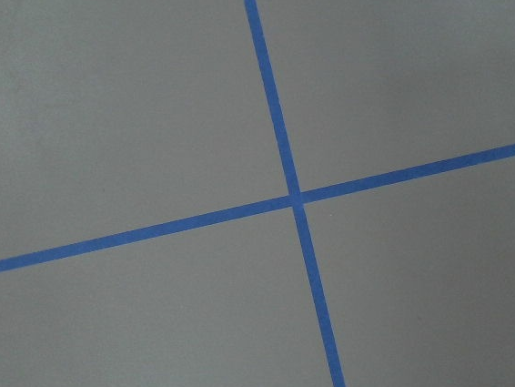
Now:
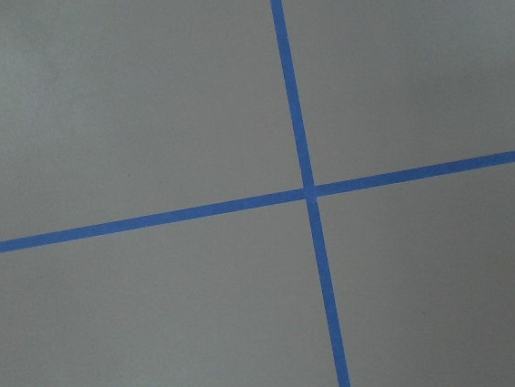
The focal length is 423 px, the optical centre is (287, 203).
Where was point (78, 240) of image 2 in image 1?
[54, 261]
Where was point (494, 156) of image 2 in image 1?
[484, 152]
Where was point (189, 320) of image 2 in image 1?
[177, 339]
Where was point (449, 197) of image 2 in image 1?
[439, 197]
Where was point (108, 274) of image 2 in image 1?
[89, 295]
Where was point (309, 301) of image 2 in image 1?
[301, 312]
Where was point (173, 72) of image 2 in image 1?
[144, 77]
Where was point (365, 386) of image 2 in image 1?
out of view
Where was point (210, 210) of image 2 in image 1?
[192, 223]
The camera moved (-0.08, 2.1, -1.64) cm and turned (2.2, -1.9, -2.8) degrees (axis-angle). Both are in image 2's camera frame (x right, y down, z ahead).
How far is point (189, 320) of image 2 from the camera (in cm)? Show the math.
Match in image 1: (177, 339)
Lens distortion: small
Without the rotation = (177, 339) rotated by (-2.2, 1.9, 2.8) degrees = (184, 351)
Shift in y = 351 - 320 = 31 px
Pixels from centre = 351 - 203 = 148 px
Depth = (focal length * move down - pixels from centre * move ahead) / shift = (423 * 2.1 - 148 * (-1.64)) / 31 = (888.3 - (-242.72)) / 31 = 1131.02 / 31 = 36.5 cm
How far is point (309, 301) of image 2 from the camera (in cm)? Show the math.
Match in image 1: (301, 312)
Lens distortion: small
Without the rotation = (301, 312) rotated by (-2.2, 1.9, 2.8) degrees = (309, 331)
Shift in y = 331 - 301 = 30 px
Pixels from centre = 331 - 203 = 128 px
Depth = (focal length * move down - pixels from centre * move ahead) / shift = (423 * 2.1 - 128 * (-1.64)) / 30 = (888.3 - (-209.92)) / 30 = 1098.22 / 30 = 36.6 cm
